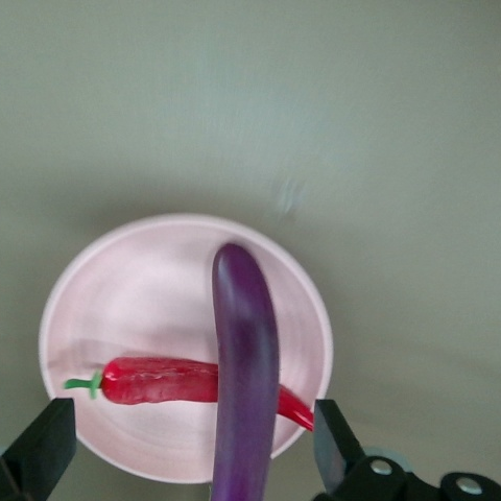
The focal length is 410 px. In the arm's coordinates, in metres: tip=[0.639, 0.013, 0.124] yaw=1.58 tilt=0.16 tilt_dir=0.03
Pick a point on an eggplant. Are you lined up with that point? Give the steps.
Eggplant: at (244, 354)
Going straight down, the gripper lands at: (205, 298)
Gap right in the image ≈ 0.025 m
Gap up in the image ≈ -0.023 m
Image right, in the arm's axes = (cos(yaw), sin(yaw)) = (cos(1.58), sin(1.58)) = (-0.009, 1.000)
Image up, in the arm's axes = (-sin(yaw), cos(yaw)) = (-1.000, -0.009)
Move = gap right × image right + gap up × image up = 0.025 × (-0.009, 1.000) + (-0.023) × (-1.000, -0.009) = (0.023, 0.025) m
New position = tip + move = (0.639, 0.013) + (0.023, 0.025) = (0.662, 0.038) m
Distance to move = √(0.023² + 0.025²) = 0.034 m
Lined up (within 0.02 m)? 0.034 ≥ 0.02, so no
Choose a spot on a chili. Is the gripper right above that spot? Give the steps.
Chili: at (156, 380)
Going straight down, the gripper lands at: (205, 298)
Gap right in the image ≈ -0.038 m
Gap up in the image ≈ -0.058 m
Image right, in the arm's axes = (cos(yaw), sin(yaw)) = (cos(1.58), sin(1.58)) = (-0.009, 1.000)
Image up, in the arm's axes = (-sin(yaw), cos(yaw)) = (-1.000, -0.009)
Move = gap right × image right + gap up × image up = -0.038 × (-0.009, 1.000) + (-0.058) × (-1.000, -0.009) = (0.058, -0.037) m
New position = tip + move = (0.639, 0.013) + (0.058, -0.037) = (0.697, -0.024) m
Distance to move = √(0.058² + (-0.037)²) = 0.069 m
Lined up (within 0.02 m)? 0.069 ≥ 0.02, so no
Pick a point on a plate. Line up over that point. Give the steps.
Plate: at (145, 283)
Going straight down, the gripper lands at: (205, 298)
Gap right in the image ≈ -0.043 m
Gap up in the image ≈ 0.012 m
Image right, in the arm's axes = (cos(yaw), sin(yaw)) = (cos(1.58), sin(1.58)) = (-0.009, 1.000)
Image up, in the arm's axes = (-sin(yaw), cos(yaw)) = (-1.000, -0.009)
Move = gap right × image right + gap up × image up = -0.043 × (-0.009, 1.000) + 0.012 × (-1.000, -0.009) = (-0.012, -0.043) m
New position = tip + move = (0.639, 0.013) + (-0.012, -0.043) = (0.627, -0.030) m
Distance to move = √((-0.012)² + (-0.043)²) = 0.045 m
Lined up already (within 0.02 m)? 0.045 ≥ 0.02, so no
